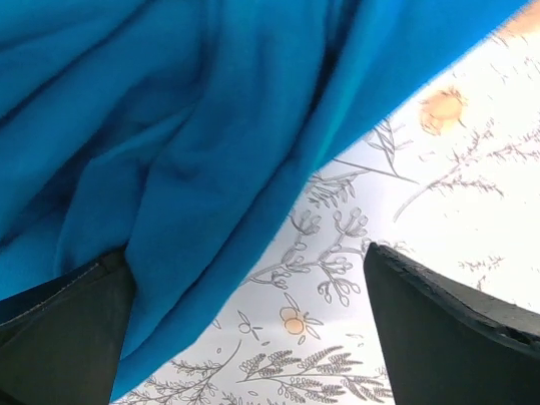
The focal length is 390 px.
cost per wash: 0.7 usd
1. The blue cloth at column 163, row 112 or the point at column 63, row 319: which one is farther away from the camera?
blue cloth at column 163, row 112
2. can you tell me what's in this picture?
a crumpled blue cloth lies over a white surface printed with grey leafy sprigs and orange flowers, with two dark gripper fingers at the bottom edges.
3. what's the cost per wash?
0.7 usd
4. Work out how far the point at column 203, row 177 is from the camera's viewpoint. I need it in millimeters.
147
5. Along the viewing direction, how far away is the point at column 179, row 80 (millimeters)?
158
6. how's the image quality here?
it's bright but a bit soft and grainy.
